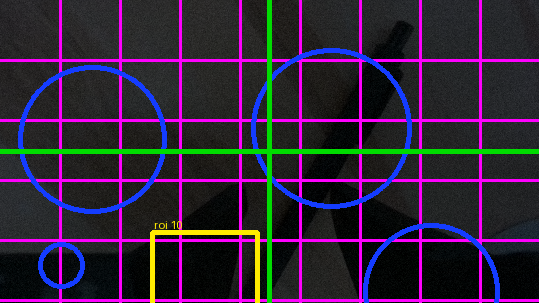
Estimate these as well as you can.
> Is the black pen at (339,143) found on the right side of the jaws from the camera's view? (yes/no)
yes
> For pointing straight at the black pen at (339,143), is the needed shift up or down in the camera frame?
up
